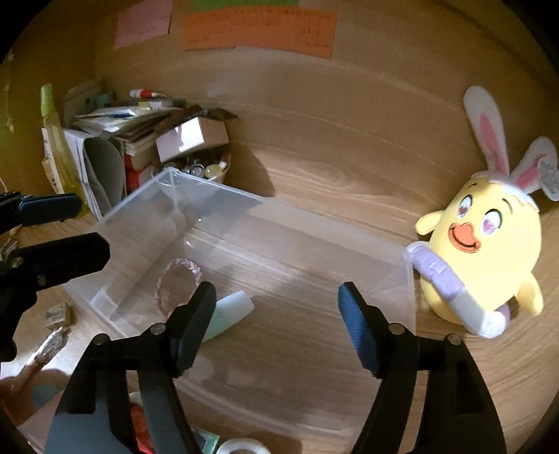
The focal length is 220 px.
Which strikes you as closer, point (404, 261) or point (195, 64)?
point (404, 261)

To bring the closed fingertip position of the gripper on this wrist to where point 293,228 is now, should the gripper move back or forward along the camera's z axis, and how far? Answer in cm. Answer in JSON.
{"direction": "forward", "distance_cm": 6.7}

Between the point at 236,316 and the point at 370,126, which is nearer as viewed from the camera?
the point at 236,316

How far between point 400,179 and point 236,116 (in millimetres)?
237

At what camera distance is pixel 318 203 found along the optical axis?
30.9cm

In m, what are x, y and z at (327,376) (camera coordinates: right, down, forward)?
(0.045, 0.123, 0.151)

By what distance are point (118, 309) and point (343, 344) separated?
0.22 metres

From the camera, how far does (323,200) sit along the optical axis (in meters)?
0.30

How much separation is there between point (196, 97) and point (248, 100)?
83mm

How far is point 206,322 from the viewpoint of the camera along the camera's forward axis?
0.308 ft

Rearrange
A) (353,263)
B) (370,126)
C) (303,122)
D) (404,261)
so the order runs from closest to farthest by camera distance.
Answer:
(404,261) < (353,263) < (370,126) < (303,122)

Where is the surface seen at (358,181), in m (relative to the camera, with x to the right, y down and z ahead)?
(0.112, -0.069, 0.270)

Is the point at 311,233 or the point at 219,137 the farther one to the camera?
the point at 219,137

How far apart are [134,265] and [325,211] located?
0.26 meters

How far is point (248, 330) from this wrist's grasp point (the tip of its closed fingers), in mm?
73

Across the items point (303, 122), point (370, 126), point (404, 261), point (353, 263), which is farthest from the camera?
point (303, 122)

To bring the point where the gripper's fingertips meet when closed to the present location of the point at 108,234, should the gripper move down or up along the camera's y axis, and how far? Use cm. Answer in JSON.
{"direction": "up", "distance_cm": 3.4}

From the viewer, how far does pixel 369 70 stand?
0.17 m

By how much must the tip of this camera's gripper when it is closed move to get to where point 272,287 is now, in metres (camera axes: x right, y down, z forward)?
(-0.004, 0.019, 0.083)

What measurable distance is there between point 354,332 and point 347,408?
0.368ft

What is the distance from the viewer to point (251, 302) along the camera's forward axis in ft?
0.59

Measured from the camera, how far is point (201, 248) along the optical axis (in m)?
0.23

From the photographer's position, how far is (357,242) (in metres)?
0.18

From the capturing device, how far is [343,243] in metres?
0.19

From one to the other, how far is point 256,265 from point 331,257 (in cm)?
8.0

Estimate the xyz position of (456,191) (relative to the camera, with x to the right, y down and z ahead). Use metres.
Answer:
(0.254, -0.057, 0.220)

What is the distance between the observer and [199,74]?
0.752 ft
